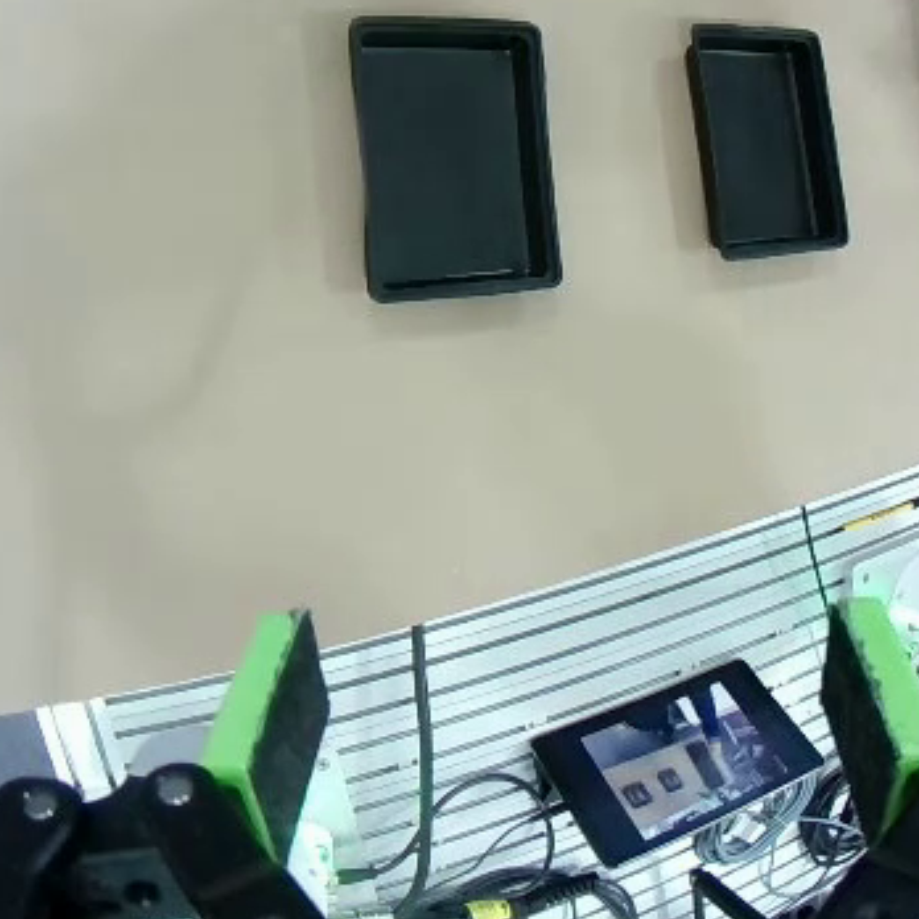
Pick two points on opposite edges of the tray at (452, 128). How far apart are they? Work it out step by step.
Actual size ≈ 13.0 cm
Edge pixels: (363, 160), (547, 146)
Size in the image = √((547 - 363)² + (160 - 146)²) = 185 px
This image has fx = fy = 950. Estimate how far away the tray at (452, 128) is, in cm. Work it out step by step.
Distance from the camera = focal length × actual size / size in the image = 950 × 13.0 / 185 = 66.8 cm
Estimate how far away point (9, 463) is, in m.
0.511
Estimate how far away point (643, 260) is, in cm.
72.7
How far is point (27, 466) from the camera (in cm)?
51.7
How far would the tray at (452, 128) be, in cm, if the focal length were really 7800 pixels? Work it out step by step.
Distance from the camera = focal length × actual size / size in the image = 7800 × 13.0 / 185 = 548.1 cm
